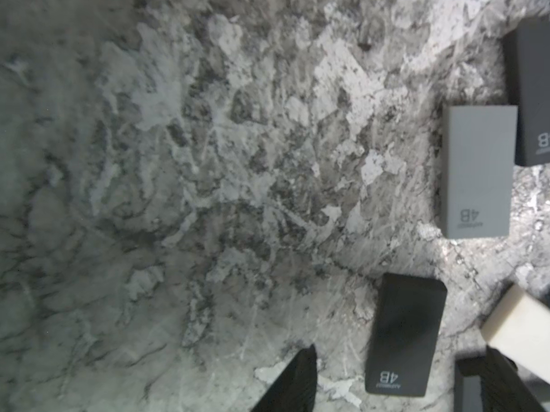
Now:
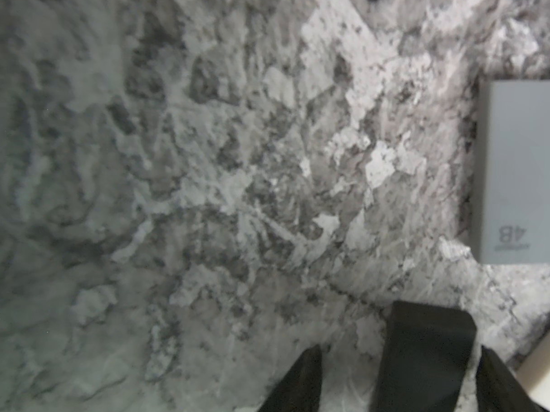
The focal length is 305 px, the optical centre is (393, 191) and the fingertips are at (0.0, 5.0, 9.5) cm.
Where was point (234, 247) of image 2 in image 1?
[259, 233]
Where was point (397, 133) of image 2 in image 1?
[384, 143]
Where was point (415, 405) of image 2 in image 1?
[402, 357]
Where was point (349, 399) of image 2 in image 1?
[349, 358]
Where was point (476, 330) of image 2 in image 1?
[448, 295]
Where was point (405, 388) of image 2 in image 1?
[394, 340]
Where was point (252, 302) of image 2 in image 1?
[273, 277]
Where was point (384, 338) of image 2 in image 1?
[377, 304]
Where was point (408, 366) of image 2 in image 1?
[396, 326]
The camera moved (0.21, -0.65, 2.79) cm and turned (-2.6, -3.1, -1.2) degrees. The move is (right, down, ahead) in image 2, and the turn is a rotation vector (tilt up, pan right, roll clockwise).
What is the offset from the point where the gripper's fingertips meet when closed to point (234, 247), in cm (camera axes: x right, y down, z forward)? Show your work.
Same point in image 1: (259, 233)
Lens distortion: small
Without the rotation = (259, 233) rotated by (2.6, 3.1, 1.2) degrees = (278, 216)
Shift in x = 278 - 234 = 44 px
Pixels from centre = 278 - 393 = -115 px
Depth = (focal length * move right - pixels from centre * move ahead) / shift = (305 * 0.21 - (-115) * 2.79) / 44 = (64.05 - (-320.85)) / 44 = 384.9 / 44 = 8.7 cm
Right of the camera = (x - centre x) * depth / focal length = (234 - 393) * 8.7 / 305 = -4.5 cm
Down from the camera = (y - centre y) * depth / focal length = (247 - 191) * 8.7 / 305 = 1.6 cm
From the fingertips = (right, down, depth) - fingertips = (-4.5, 1.6, 8.7) - (0.0, 5.0, 9.5) = (-4.5, -3.4, -0.8) cm
Between the fingers? no
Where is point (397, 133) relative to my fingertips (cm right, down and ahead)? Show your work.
Same point in image 1: (384, 143)
Lens distortion: small
Without the rotation = (384, 143) rotated by (2.6, 3.1, 1.2) degrees = (402, 129)
Shift in x = 402 - 397 = 5 px, too small to triangulate
Depth ≈ 8.1 cm
Right of the camera = (x - centre x) * depth / focal length = (397 - 393) * 8.1 / 305 = 0.1 cm
Down from the camera = (y - centre y) * depth / focal length = (133 - 191) * 8.1 / 305 = -1.5 cm
From the fingertips = (right, down, depth) - fingertips = (0.1, -1.5, 8.1) - (0.0, 5.0, 9.5) = (0.1, -6.5, -1.4) cm
Between the fingers? no
